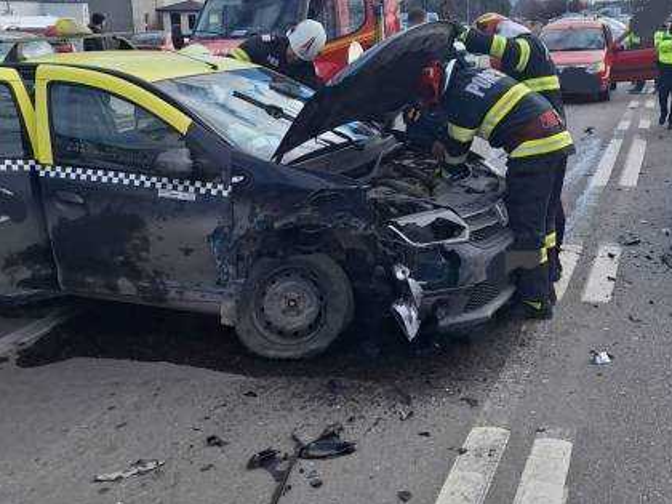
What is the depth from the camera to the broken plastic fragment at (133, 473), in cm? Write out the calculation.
Opposite edges: (93, 480), (164, 462)
Actual size parallel to the image plane ≈ 30.1 cm
Size in pixels = √((164 − 93)² + (480 − 462)²) = 73 px
Focal length ≈ 800 px
Depth = focal length × actual size ÷ size in pixels = 800 × 30.1 ÷ 73 = 329.9 cm
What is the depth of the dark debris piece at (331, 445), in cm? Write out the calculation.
Opposite edges: (298, 453), (355, 442)
Actual size parallel to the image plane ≈ 25.0 cm
Size in pixels = √((355 − 298)² + (453 − 442)²) = 58 px
Depth = focal length × actual size ÷ size in pixels = 800 × 25.0 ÷ 58 = 344.8 cm
